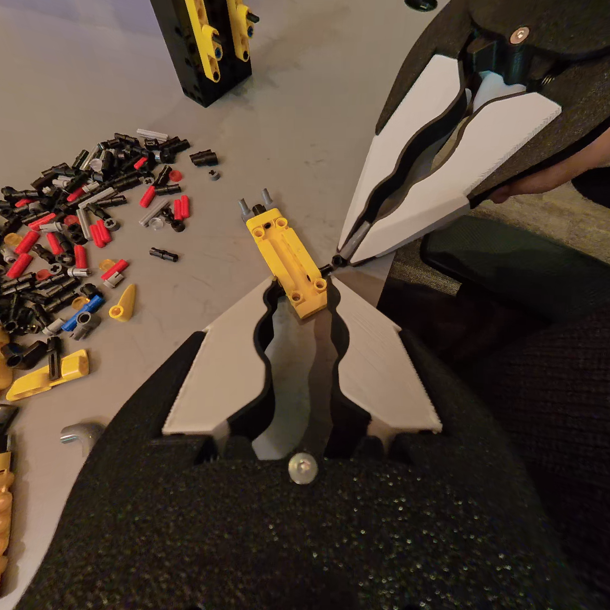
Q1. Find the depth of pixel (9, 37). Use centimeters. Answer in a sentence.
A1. From the viewpoint of this photo, pixel (9, 37) is 22.2cm away.

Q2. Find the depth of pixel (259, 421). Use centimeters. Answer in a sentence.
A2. From the viewpoint of this photo, pixel (259, 421) is 7.2cm away.

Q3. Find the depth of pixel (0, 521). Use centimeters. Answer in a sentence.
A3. From the viewpoint of this photo, pixel (0, 521) is 11.0cm away.

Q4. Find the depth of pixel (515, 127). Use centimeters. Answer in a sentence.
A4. From the viewpoint of this photo, pixel (515, 127) is 10.4cm away.

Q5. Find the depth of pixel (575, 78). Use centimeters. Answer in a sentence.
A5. From the viewpoint of this photo, pixel (575, 78) is 9.4cm away.

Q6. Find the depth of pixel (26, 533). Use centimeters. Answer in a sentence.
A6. From the viewpoint of this photo, pixel (26, 533) is 11.3cm away.

